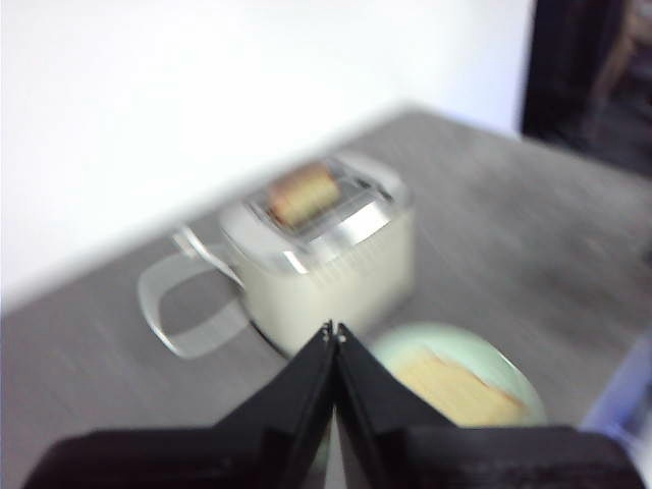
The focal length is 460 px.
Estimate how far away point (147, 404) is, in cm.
61.4
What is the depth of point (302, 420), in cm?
8.0
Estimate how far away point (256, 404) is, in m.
0.09
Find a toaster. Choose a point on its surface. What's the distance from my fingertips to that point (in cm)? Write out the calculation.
Where the fingertips would meet: pixel (333, 338), depth ~ 13.3 cm
Toaster: pixel (342, 265), depth ~ 58.0 cm
Forward = object depth - fingertip depth = 58.0 - 13.3 = 44.7 cm
Right of the fingertips ~ 1.2 cm
Down from the fingertips ~ -0.1 cm
Total distance = sqrt(forward**2 + right**2 + down**2) = sqrt(44.7**2 + 1.2**2 + (-0.1)**2) = 44.7 cm
